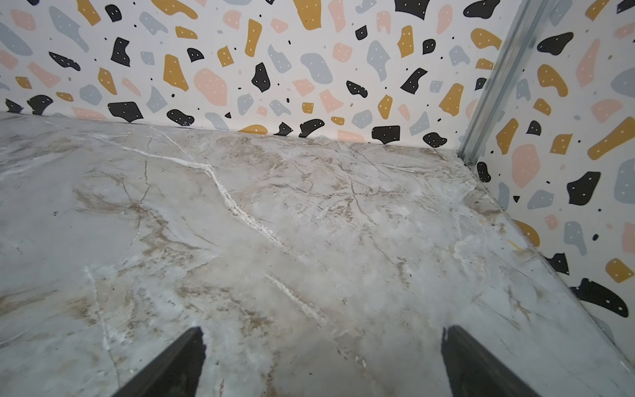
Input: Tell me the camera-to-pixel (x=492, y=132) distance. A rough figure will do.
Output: around 44 cm
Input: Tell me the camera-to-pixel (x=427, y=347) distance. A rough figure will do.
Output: around 19 cm
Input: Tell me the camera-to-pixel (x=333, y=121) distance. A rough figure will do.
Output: around 48 cm
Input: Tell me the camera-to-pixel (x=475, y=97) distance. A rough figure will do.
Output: around 44 cm
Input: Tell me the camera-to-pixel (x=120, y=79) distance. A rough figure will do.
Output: around 45 cm
